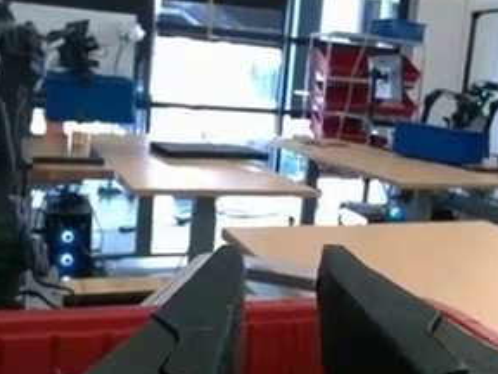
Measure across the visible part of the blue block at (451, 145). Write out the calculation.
Physical size ≈ 55.5 cm
Endpoints: (392, 137), (488, 151)
Size in the image = sqrt((488 - 392)^2 + (151 - 137)^2) = 97 px
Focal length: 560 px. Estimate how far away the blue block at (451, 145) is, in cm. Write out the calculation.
Distance from the camera = focal length * physical size / size in the image = 560 * 55.5 / 97 = 320.4 cm
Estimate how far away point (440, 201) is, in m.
3.267
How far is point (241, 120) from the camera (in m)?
5.151
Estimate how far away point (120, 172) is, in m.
2.248
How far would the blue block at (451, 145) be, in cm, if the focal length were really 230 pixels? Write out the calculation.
Distance from the camera = focal length * physical size / size in the image = 230 * 55.5 / 97 = 131.6 cm
